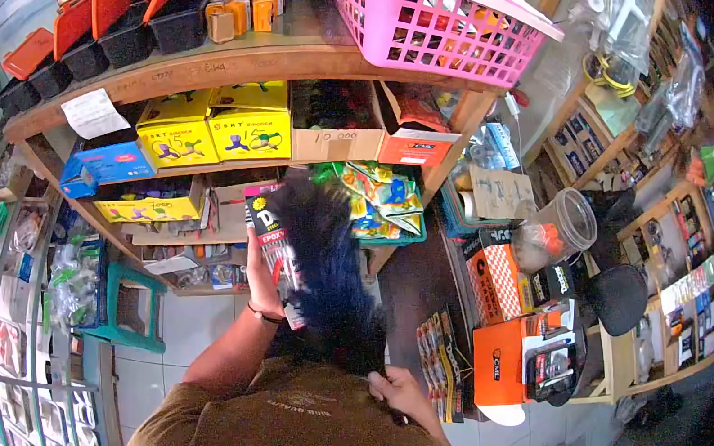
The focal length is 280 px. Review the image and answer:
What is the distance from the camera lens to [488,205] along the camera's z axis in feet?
2.125

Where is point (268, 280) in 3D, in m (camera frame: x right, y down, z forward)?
(-0.114, 0.076, 0.339)

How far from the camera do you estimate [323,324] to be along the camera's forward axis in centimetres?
35.6

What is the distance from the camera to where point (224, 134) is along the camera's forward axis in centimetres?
45.8

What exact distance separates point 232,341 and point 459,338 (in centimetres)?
59.5

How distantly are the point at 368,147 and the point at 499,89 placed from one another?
0.979 ft

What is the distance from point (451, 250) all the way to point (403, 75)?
0.505m

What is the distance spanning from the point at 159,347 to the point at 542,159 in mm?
2291

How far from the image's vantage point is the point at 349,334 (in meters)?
0.362

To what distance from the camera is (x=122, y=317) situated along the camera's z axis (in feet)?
2.735

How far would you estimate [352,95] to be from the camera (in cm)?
64.6

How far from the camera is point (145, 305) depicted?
0.959 meters

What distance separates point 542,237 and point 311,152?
60.1 cm

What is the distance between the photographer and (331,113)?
0.605 m

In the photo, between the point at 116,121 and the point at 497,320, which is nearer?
the point at 116,121

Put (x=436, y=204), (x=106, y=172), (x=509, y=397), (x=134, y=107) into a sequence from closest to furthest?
1. (x=134, y=107)
2. (x=106, y=172)
3. (x=509, y=397)
4. (x=436, y=204)

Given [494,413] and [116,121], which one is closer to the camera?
[116,121]

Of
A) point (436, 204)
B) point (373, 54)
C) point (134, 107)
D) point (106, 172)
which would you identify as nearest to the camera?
point (373, 54)

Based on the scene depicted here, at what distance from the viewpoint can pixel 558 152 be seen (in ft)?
3.757

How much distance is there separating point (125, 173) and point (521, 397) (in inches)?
39.33

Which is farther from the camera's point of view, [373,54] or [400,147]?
[400,147]

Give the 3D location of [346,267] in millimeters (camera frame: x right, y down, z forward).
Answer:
(-13, 58, 355)

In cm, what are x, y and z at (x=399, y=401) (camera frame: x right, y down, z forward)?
(6.9, 25.8, 33.7)
